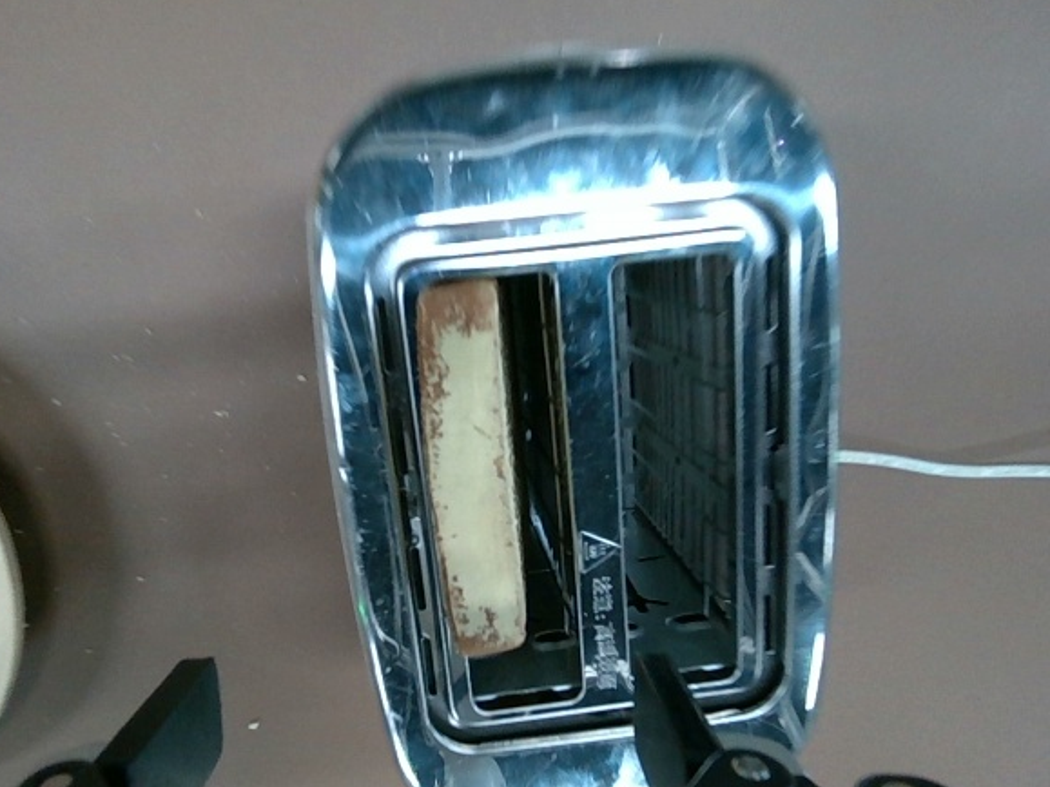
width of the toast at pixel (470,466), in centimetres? 2.6cm
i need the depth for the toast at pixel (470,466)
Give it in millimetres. 206mm
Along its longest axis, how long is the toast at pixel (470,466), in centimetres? 11.7cm
